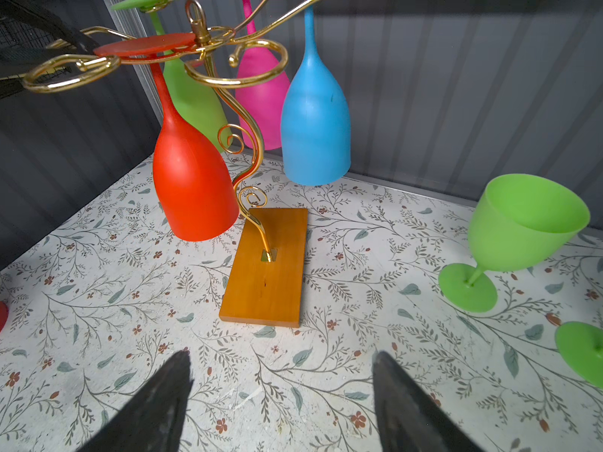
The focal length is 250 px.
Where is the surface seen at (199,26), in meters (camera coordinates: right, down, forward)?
(-0.081, -0.147, 0.192)

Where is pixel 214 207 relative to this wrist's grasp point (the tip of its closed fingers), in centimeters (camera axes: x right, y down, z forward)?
(-8.8, -6.8, 17.1)

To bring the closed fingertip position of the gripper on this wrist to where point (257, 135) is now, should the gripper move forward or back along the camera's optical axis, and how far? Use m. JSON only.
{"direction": "forward", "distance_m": 0.167}

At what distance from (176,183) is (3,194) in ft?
1.808

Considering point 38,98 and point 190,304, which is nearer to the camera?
point 190,304

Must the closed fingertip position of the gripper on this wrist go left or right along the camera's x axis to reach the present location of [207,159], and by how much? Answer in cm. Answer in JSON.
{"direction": "left", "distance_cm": 9.0}

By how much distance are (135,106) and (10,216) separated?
1.256 feet

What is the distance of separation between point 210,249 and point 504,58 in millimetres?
536

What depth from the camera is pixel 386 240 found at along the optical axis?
18.28 inches

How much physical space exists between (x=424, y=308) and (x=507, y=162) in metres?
0.281

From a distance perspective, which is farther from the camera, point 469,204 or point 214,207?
point 469,204

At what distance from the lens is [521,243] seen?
0.883ft

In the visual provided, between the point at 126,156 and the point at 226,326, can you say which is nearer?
the point at 226,326

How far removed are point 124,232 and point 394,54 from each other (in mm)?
604

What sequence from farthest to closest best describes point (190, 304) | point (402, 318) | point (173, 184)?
point (190, 304), point (402, 318), point (173, 184)

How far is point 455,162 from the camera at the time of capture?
0.490m

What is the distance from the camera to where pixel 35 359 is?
0.364 metres

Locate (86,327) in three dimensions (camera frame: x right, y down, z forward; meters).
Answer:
(-0.353, 0.155, 0.391)

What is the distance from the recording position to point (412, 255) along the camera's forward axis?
443 millimetres

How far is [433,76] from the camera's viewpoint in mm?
414

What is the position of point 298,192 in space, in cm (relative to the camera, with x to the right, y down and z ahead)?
(-1.0, -7.0, 56.2)

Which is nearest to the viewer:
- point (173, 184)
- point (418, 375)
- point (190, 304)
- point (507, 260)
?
point (173, 184)

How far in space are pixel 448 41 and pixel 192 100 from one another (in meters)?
0.371

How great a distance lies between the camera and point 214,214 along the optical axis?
10.61 inches

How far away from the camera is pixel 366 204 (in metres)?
0.525

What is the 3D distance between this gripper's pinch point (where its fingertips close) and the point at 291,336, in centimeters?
29.0

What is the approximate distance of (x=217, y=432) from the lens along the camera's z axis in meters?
0.302
